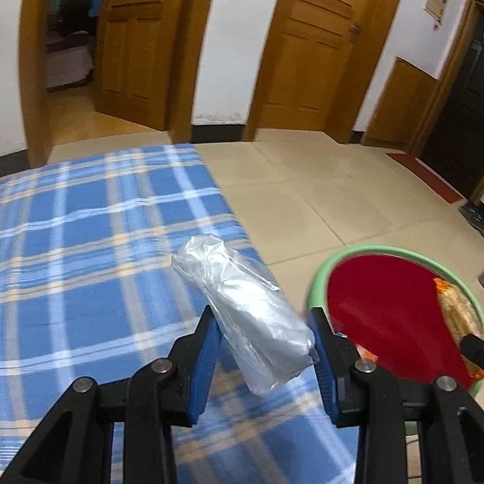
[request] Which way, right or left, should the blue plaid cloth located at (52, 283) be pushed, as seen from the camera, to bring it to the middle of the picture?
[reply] Right.
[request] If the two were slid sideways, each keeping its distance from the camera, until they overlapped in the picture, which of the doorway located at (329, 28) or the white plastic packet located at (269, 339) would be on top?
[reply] The white plastic packet.
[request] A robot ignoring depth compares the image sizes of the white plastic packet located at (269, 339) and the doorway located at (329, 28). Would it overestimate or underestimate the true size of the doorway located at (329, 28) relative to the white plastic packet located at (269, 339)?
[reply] Underestimate.
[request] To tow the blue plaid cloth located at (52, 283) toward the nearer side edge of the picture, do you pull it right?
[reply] No.
